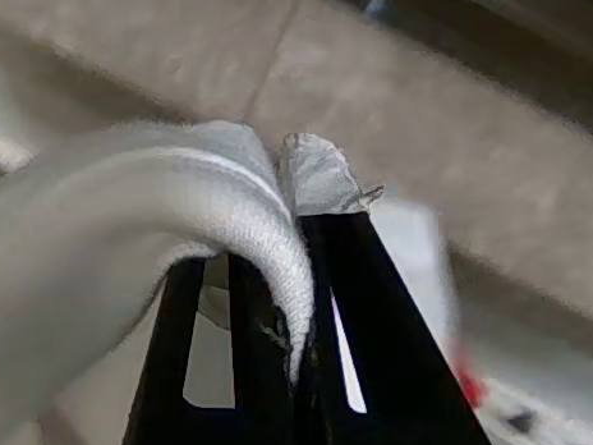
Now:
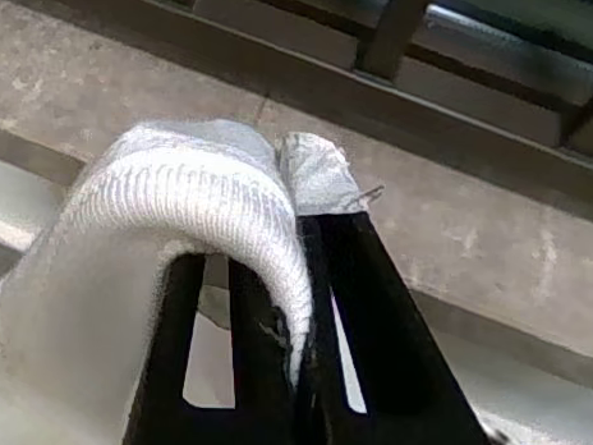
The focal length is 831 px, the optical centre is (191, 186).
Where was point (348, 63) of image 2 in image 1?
out of view
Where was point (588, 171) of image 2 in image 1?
out of view
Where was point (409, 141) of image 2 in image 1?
[487, 63]
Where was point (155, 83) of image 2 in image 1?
out of view
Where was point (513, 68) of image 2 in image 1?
out of view
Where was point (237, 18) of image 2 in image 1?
out of view
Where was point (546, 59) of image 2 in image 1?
out of view
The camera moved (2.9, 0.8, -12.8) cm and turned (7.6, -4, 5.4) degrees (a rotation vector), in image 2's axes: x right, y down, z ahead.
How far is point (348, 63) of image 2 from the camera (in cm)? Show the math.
Match in image 1: out of view, so can't triangulate
Depth by eye ~ 49.3 cm
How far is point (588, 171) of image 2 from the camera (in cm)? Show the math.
Match in image 1: out of view, so can't triangulate
Depth by eye ~ 48.3 cm
